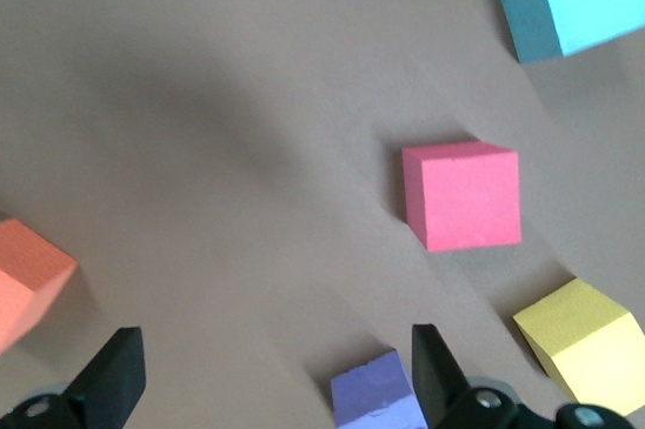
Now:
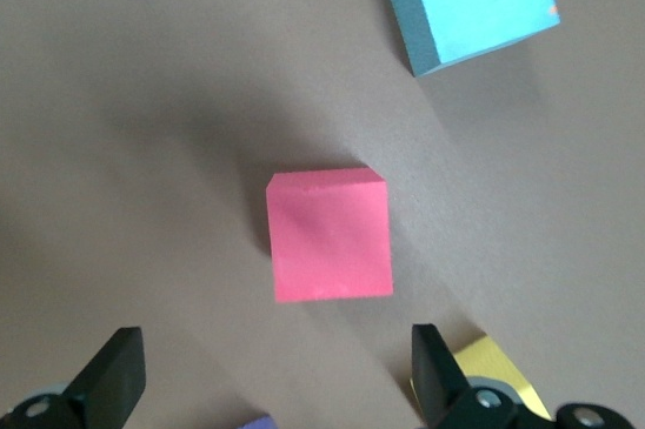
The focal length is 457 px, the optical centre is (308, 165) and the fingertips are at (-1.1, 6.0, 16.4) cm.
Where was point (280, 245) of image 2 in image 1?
[431, 205]
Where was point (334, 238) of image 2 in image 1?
[473, 199]
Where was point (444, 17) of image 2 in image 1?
[568, 17]
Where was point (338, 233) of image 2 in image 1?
[478, 194]
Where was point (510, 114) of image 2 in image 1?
[600, 94]
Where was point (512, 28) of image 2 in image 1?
[622, 24]
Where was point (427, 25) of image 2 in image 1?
[551, 23]
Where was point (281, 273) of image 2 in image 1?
[432, 227]
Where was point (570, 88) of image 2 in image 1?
out of view
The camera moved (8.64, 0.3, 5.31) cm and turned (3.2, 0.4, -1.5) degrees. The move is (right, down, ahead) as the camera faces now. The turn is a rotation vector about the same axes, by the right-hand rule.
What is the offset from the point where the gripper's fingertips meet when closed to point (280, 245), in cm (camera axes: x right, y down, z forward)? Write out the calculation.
Match in image 1: (431, 205)
Lens distortion: small
Without the rotation = (431, 205) rotated by (-3.2, -0.4, 1.5) degrees = (427, 234)
Disparity in x = 427 - 280 = 147 px
Pixels from centre = 427 - 308 = 119 px
Depth = (focal length * move right - pixels from centre * move ahead) / disparity = (457 * 8.64 - 119 * 5.31) / 147 = (3948.48 - 631.89) / 147 = 3316.59 / 147 = 22.6 cm
Right of the camera = (x - centre x) * depth / focal length = (280 - 308) * 22.6 / 457 = -1.4 cm
Down from the camera = (y - centre y) * depth / focal length = (245 - 165) * 22.6 / 457 = 4.0 cm
From the fingertips = (right, down, depth) - fingertips = (-1.4, 4.0, 22.6) - (-1.1, 6.0, 16.4) = (-0.3, -2.0, 6.2) cm
Would closing now pinch that exact spot? no
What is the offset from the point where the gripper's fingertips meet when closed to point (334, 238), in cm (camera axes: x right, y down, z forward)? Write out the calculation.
Match in image 1: (473, 199)
Lens distortion: small
Without the rotation = (473, 199) rotated by (-3.2, -0.4, 1.5) degrees = (469, 229)
Disparity in x = 469 - 334 = 135 px
Pixels from centre = 469 - 308 = 161 px
Depth = (focal length * move right - pixels from centre * move ahead) / disparity = (457 * 8.64 - 161 * 5.31) / 135 = (3948.48 - 854.91) / 135 = 3093.57 / 135 = 22.9 cm
Right of the camera = (x - centre x) * depth / focal length = (334 - 308) * 22.9 / 457 = 1.3 cm
Down from the camera = (y - centre y) * depth / focal length = (238 - 165) * 22.9 / 457 = 3.7 cm
From the fingertips = (right, down, depth) - fingertips = (1.3, 3.7, 22.9) - (-1.1, 6.0, 16.4) = (2.4, -2.3, 6.5) cm
Would closing now pinch that exact spot? no
